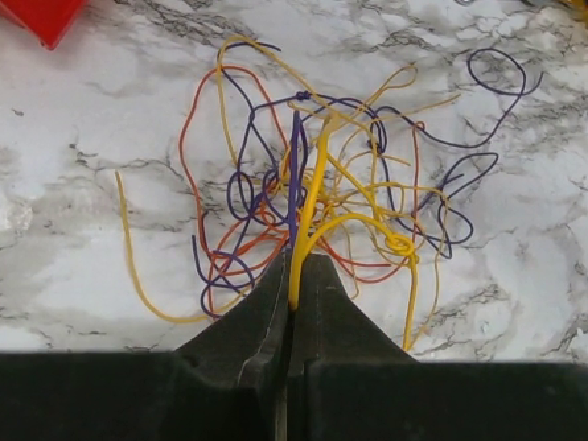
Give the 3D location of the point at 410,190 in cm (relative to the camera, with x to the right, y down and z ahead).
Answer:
(8.4, -2.2, 36.8)

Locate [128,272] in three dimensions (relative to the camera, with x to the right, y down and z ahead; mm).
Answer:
(-95, 30, 305)

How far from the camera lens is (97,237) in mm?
301

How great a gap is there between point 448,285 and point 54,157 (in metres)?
0.270

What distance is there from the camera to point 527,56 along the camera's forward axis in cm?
41.7

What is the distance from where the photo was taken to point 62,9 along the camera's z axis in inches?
10.81

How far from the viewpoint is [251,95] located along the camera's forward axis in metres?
0.338

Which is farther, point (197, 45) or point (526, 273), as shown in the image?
point (526, 273)

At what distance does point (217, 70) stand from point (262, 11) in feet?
0.180

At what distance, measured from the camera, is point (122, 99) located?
313mm

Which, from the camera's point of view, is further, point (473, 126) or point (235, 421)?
point (473, 126)

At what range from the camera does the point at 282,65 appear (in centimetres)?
34.7

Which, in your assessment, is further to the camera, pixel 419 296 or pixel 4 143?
pixel 419 296

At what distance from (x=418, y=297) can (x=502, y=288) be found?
0.075 m

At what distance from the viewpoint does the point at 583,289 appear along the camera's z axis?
41.0 centimetres

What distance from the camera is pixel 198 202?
1.053ft

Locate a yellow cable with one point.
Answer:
(308,210)

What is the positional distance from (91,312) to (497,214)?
291 millimetres
